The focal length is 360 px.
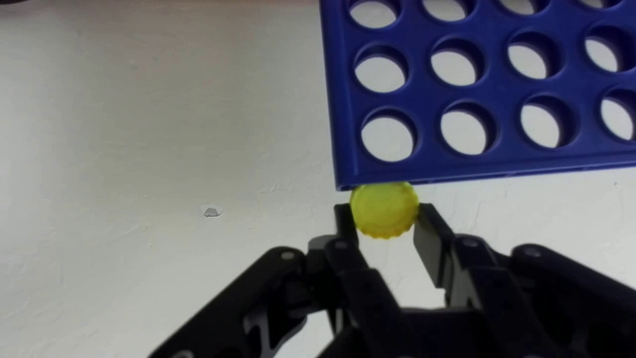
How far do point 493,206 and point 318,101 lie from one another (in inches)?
8.82

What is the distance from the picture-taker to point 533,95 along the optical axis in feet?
0.53

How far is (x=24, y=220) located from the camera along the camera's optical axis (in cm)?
31.9

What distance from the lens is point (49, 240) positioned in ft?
1.05

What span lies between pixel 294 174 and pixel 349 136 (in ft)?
0.75

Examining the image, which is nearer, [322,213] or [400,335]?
[400,335]

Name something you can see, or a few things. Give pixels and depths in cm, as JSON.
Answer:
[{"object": "yellow disc", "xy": [384, 209], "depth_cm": 15.6}]

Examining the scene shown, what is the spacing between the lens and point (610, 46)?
0.18m

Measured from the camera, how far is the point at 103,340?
31.6 cm

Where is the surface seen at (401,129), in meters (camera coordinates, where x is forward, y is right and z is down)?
(0.399, 0.089, -0.057)

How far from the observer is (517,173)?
15.6cm

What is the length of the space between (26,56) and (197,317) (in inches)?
15.03

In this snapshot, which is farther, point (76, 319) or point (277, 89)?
point (277, 89)

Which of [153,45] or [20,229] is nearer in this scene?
[20,229]

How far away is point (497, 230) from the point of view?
1.306 feet

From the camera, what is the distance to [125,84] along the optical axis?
35.5 cm

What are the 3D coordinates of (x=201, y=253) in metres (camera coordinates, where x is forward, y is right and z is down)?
(0.341, -0.110, 0.067)

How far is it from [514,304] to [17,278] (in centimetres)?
38.1
